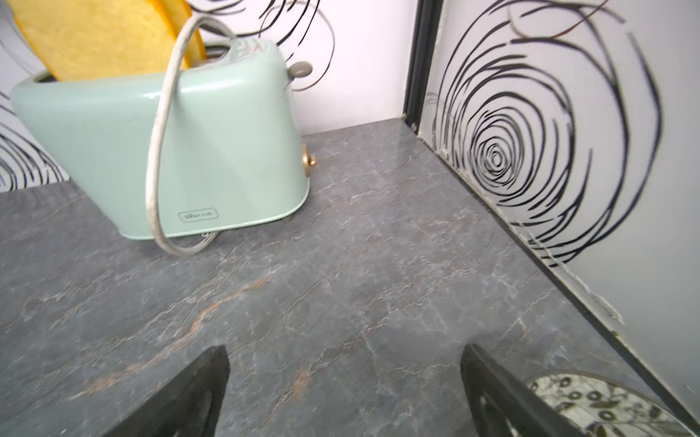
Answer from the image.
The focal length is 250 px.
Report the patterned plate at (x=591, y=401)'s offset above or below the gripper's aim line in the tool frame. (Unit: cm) Down: 5.9 centimetres.
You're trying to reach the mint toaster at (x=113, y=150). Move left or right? Left.
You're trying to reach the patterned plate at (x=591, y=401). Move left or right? Right.
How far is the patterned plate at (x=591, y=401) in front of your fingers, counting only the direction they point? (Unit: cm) 1.8 centimetres.
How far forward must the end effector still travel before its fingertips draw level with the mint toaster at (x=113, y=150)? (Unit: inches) 6.0 inches.
